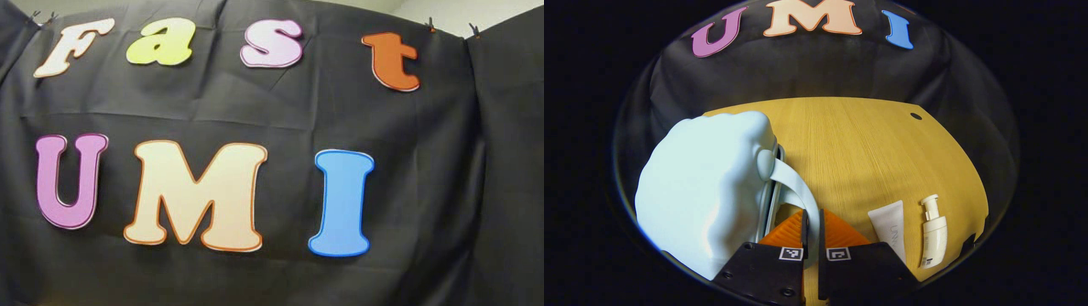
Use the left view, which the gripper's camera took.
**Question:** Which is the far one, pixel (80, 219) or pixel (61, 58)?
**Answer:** Pixel (61, 58)

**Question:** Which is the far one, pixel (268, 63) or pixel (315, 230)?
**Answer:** Pixel (268, 63)

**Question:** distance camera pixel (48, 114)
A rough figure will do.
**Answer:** 83 centimetres

